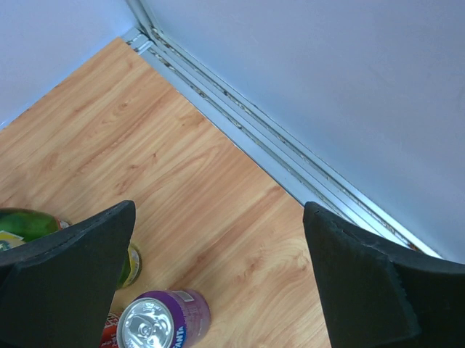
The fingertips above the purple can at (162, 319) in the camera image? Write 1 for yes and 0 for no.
1
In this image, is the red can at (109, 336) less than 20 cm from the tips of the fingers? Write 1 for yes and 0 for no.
0
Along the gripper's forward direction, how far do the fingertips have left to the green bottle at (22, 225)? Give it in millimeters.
89 mm
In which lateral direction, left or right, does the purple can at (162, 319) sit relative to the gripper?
left
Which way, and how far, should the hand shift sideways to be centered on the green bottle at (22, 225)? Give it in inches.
9.7 in to the left
